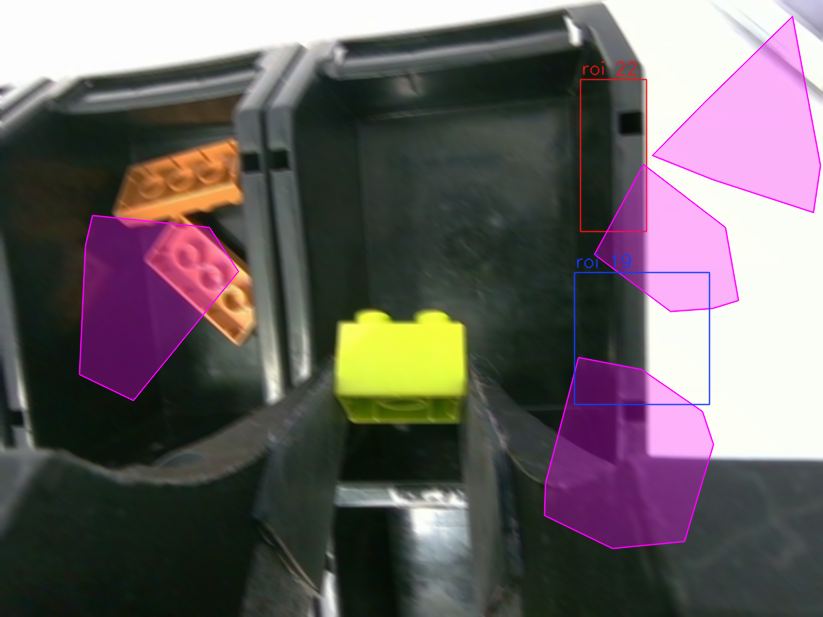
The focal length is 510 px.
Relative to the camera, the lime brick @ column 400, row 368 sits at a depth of 13 cm.
